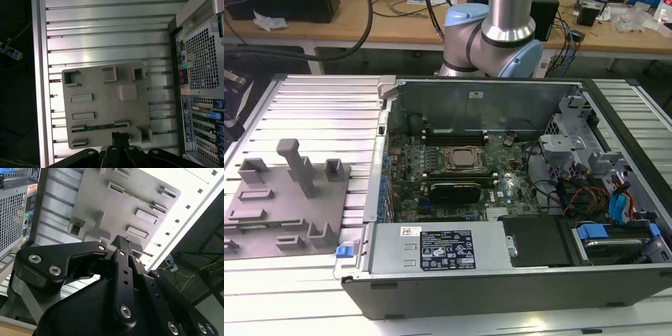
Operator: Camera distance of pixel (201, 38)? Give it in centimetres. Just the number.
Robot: 26.2
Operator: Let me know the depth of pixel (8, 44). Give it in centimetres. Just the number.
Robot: 118.3
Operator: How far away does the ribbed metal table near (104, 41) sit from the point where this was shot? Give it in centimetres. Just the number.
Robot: 37.4
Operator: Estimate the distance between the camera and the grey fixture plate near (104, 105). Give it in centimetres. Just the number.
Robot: 35.9
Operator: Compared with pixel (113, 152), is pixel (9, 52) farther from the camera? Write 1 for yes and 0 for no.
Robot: 1
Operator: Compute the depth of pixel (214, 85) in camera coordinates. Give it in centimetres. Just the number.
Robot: 24.1
